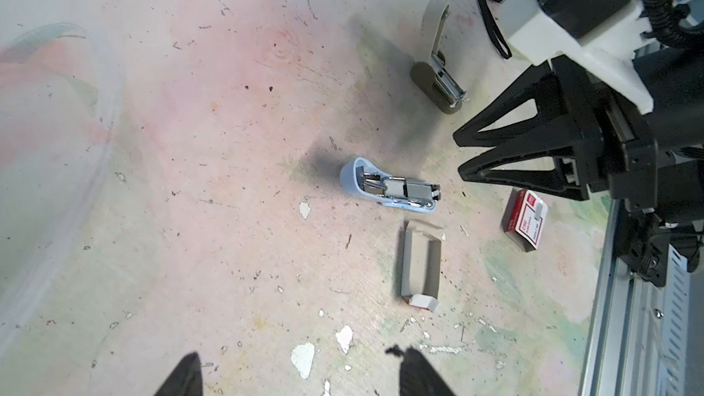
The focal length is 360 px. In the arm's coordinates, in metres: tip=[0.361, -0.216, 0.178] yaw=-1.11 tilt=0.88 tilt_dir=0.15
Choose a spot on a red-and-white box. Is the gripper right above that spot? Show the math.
Red-and-white box: pixel (526, 218)
Spot straight below the gripper: (209, 330)
Error right in the picture ≈ 0.299 m
Error up in the picture ≈ 0.085 m
Picture right, in the arm's axes = (cos(yaw), sin(yaw)) = (cos(-1.11), sin(-1.11)) = (0.445, -0.896)
Picture up, in the arm's axes = (-sin(yaw), cos(yaw)) = (0.896, 0.445)
Move = error right · picture right + error up · picture up = 0.299 · (0.445, -0.896) + 0.085 · (0.896, 0.445) = (0.209, -0.230) m
Target = tip + move = (0.361, -0.216) + (0.209, -0.230) = (0.570, -0.446) m
Length of the move = √(0.209² + (-0.230)²) = 0.311 m
Lined up (within 0.02 m)? 0.311 ≥ 0.02, so no
